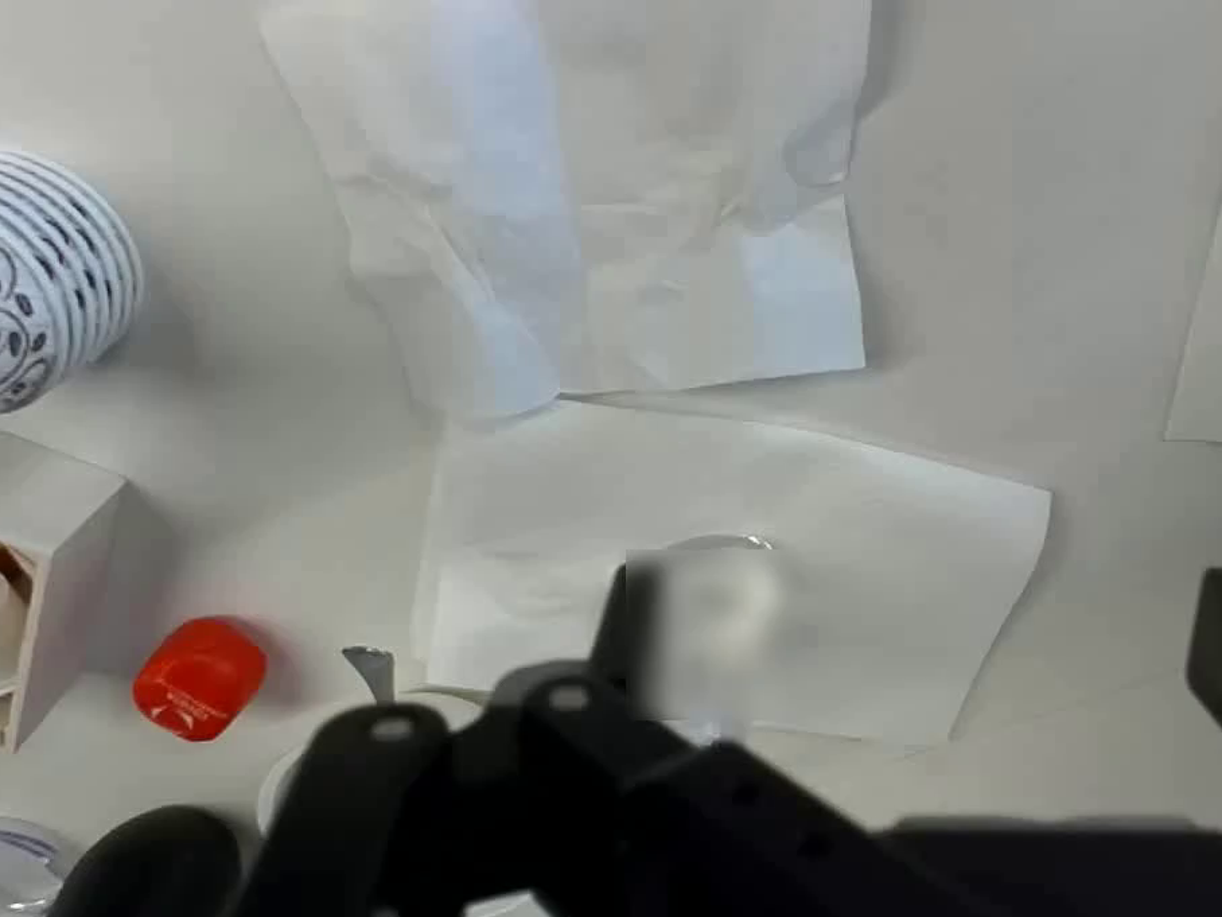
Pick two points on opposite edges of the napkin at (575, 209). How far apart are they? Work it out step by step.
True size ≈ 20.0 cm
Edge pixels: (342, 209), (844, 209)
Size in the image = 844 − 342 = 502 px
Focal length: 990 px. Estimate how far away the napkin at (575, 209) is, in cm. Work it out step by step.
Depth = focal length × true size ÷ size in the image = 990 × 20.0 ÷ 502 = 39.4 cm
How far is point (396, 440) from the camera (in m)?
0.453
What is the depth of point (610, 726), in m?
0.110
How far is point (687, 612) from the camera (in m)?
0.456
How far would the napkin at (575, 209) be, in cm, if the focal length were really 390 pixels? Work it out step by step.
Depth = focal length × true size ÷ size in the image = 390 × 20.0 ÷ 502 = 15.5 cm
